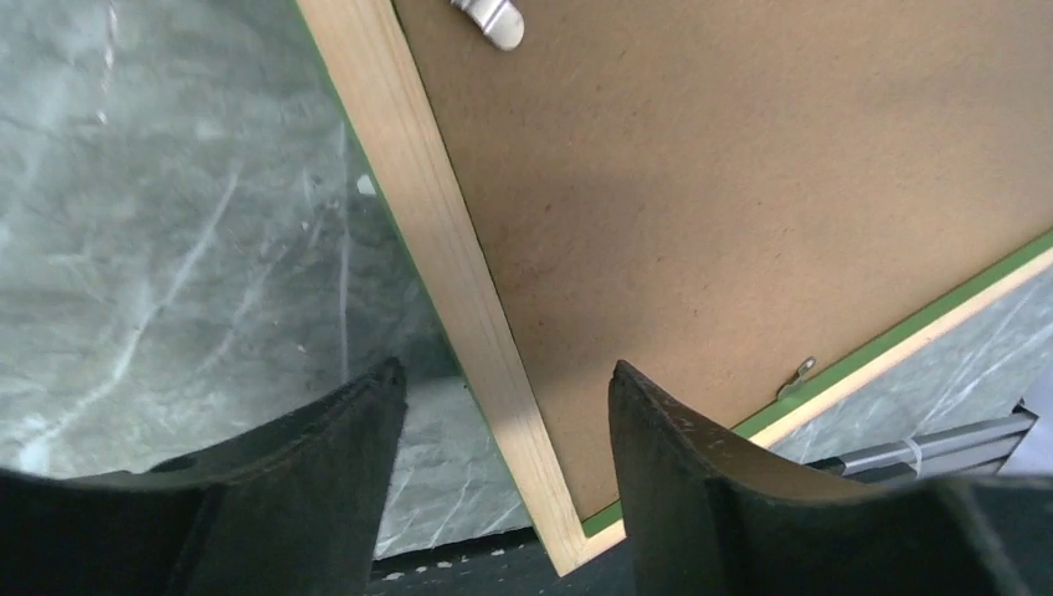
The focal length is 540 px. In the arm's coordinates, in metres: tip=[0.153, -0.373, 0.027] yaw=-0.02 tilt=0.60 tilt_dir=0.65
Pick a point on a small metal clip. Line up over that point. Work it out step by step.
Small metal clip: pixel (806, 366)
Where the gripper would land: (503, 364)
Error right in the picture ≈ 0.139 m
Error up in the picture ≈ -0.045 m
Picture right, in the arm's axes = (cos(yaw), sin(yaw)) = (cos(-0.02), sin(-0.02)) = (1.000, -0.020)
Picture up, in the arm's axes = (-sin(yaw), cos(yaw)) = (0.020, 1.000)
Move = error right × picture right + error up × picture up = 0.139 × (1.000, -0.020) + (-0.045) × (0.020, 1.000) = (0.138, -0.048) m
Goal = tip + move = (0.153, -0.373) + (0.138, -0.048) = (0.291, -0.421) m
Distance to move = √(0.138² + (-0.048)²) = 0.146 m
Lined up before moving (within 0.02 m)? 0.146 ≥ 0.02, so no
